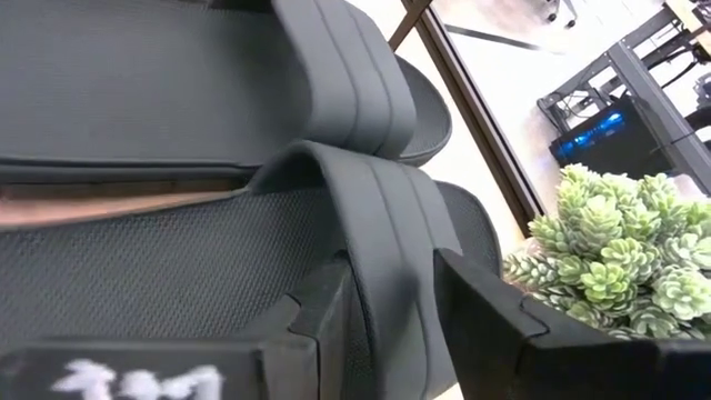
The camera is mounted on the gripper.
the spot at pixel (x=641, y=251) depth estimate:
0.170 meters.
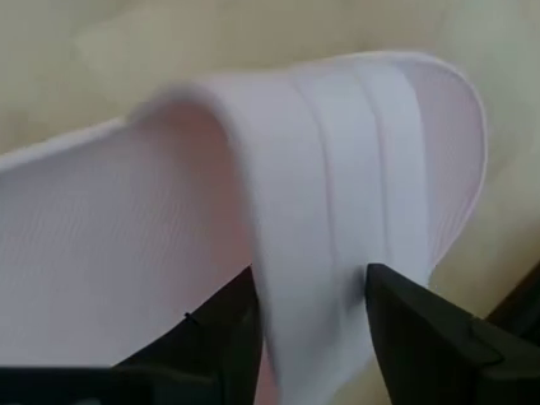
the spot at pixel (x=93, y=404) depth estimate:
0.035 meters.
